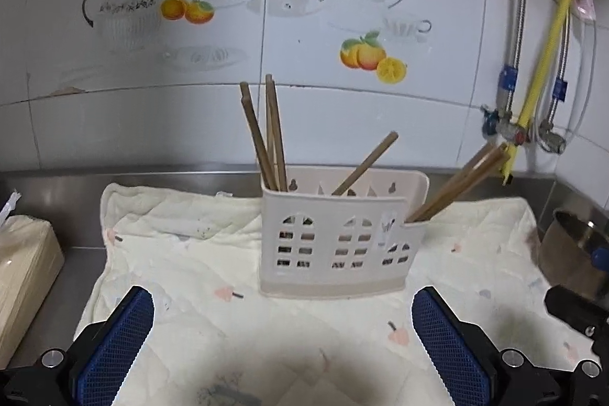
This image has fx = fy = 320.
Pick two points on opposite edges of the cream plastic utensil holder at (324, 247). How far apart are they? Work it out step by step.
Real size ≈ 15.5 cm
Opposite edges: (341, 297), (346, 167)
Size in the image = √((346 - 341)² + (297 - 167)²) = 130 px
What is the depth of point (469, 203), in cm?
49.0
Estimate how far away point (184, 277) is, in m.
0.377
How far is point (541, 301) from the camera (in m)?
0.355
